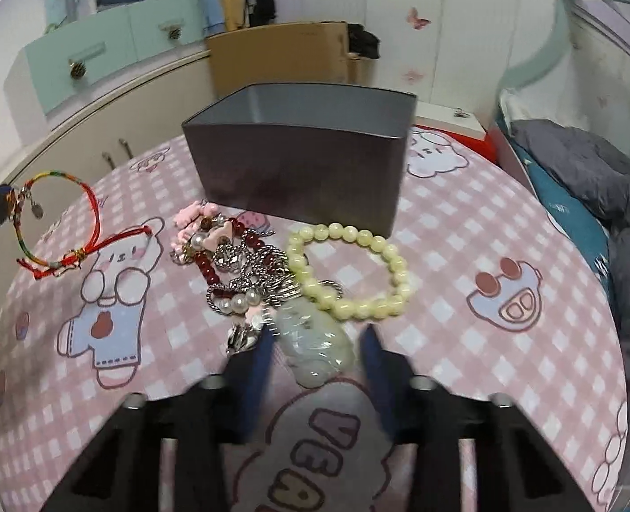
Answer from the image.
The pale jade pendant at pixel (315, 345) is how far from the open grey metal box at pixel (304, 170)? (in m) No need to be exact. Straight line: 0.09 metres.
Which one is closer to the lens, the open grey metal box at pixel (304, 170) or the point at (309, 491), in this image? It's the point at (309, 491).
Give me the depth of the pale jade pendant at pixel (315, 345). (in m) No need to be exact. 0.12 metres from the camera.
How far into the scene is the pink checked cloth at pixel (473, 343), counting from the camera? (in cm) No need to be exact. About 12 centimetres from the camera.
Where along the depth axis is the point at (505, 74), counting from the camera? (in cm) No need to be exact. 94 centimetres or so.
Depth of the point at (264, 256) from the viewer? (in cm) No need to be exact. 15 centimetres, roughly.
